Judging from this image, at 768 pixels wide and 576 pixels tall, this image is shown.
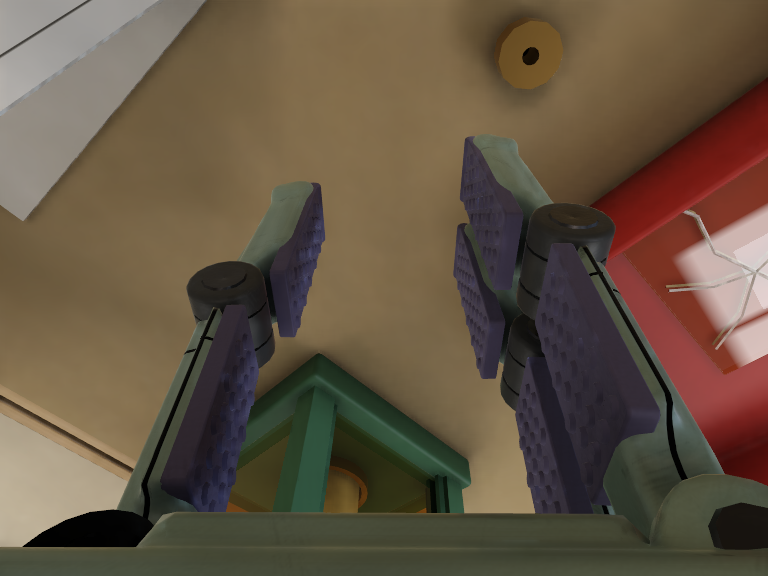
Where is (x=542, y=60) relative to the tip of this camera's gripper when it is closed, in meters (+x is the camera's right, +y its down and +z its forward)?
(0.061, -0.077, 0.064)

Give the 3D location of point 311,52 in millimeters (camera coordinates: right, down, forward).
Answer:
(-31, -101, 210)

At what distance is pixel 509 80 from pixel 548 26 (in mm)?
23

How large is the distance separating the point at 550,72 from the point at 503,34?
0.024m

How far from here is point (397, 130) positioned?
0.228 meters

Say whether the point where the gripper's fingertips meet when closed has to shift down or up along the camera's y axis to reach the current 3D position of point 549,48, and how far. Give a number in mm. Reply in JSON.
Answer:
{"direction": "up", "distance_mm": 81}

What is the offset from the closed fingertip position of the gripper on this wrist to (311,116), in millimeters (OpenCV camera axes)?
(-35, -66, 96)

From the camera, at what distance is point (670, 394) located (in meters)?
0.055

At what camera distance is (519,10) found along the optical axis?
199mm

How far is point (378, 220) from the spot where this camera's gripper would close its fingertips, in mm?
127

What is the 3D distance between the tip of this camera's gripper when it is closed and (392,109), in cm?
11.6

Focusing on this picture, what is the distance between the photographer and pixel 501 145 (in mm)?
122

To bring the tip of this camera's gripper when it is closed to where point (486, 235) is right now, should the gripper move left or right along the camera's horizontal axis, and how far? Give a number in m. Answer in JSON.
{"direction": "right", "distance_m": 0.021}

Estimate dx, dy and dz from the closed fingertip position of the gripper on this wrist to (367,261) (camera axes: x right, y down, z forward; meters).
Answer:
(-0.011, -0.002, 0.140)

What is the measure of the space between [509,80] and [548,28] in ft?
0.073

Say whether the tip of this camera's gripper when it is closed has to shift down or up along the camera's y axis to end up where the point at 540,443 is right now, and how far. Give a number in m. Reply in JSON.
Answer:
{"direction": "down", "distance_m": 0.040}

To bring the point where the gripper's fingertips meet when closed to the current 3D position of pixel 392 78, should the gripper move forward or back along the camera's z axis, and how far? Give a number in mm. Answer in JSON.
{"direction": "forward", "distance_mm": 86}

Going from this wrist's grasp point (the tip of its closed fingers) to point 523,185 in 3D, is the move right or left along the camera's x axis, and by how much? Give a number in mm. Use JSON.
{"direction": "right", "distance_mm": 27}

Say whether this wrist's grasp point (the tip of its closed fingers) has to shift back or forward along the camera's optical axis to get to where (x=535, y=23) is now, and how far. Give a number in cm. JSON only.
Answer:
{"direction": "forward", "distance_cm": 5.6}

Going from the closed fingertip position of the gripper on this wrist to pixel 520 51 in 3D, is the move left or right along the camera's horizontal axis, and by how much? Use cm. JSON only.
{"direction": "right", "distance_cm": 5.2}
